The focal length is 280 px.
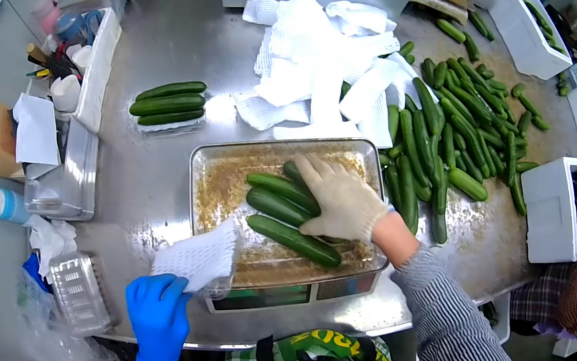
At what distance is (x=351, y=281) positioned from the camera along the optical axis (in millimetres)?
500

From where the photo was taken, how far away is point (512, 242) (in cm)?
64.0

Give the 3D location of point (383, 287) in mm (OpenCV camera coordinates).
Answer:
(209, 239, 568)

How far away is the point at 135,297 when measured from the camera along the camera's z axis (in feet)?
0.991

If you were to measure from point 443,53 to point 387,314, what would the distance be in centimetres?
79.2

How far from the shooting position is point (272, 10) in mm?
606

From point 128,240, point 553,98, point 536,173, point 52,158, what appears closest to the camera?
point 52,158

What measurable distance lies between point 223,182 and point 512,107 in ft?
3.385

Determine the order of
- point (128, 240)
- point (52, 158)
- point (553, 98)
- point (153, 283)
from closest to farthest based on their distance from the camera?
point (153, 283) < point (52, 158) < point (128, 240) < point (553, 98)

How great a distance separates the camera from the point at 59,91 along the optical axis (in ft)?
1.412

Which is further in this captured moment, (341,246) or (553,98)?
(553,98)

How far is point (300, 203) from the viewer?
1.431 ft

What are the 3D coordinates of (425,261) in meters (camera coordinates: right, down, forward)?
(0.178, 0.107, 0.325)

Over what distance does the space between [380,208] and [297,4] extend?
1.694 ft

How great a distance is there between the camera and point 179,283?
330mm

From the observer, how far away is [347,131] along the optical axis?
57.4 centimetres

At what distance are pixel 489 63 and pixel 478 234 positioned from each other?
2.080ft

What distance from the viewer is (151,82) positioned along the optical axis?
0.606 metres

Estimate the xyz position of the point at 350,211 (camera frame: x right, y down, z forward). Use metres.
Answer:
(0.082, 0.041, 0.364)

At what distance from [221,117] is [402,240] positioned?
45.2 centimetres

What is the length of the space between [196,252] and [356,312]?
1.240 ft

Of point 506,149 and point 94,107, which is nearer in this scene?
point 94,107

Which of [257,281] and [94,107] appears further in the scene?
[94,107]
